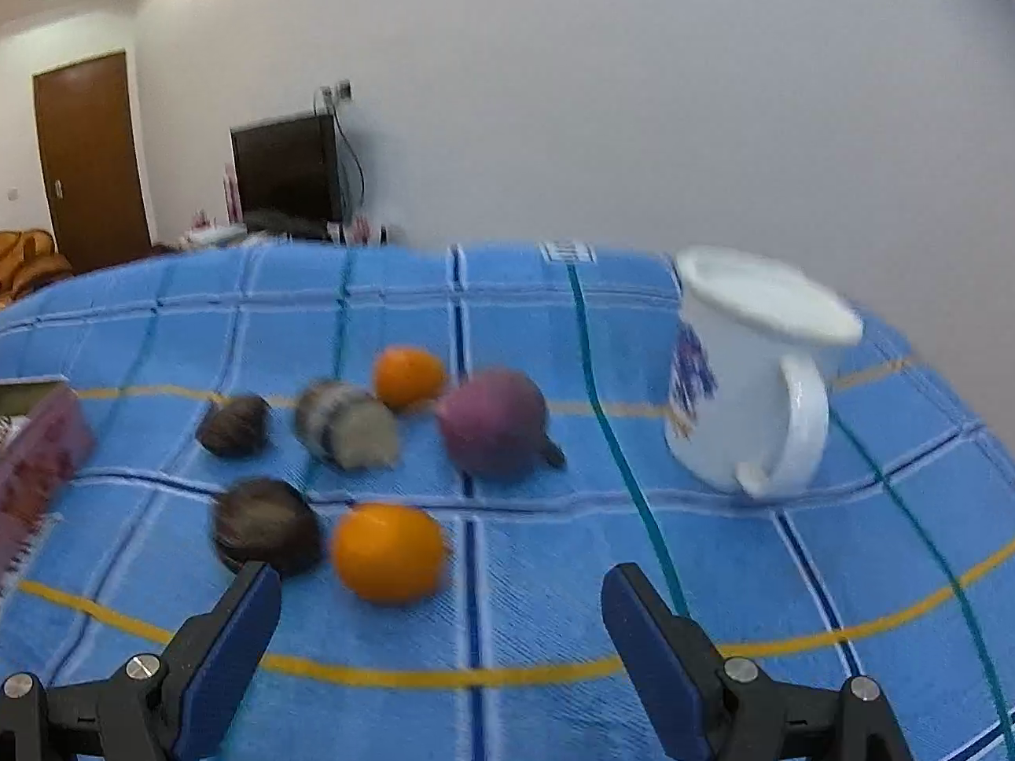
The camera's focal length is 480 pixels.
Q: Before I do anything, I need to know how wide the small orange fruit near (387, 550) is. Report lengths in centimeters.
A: 4.0 cm
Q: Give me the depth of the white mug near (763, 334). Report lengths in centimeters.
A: 15.9 cm
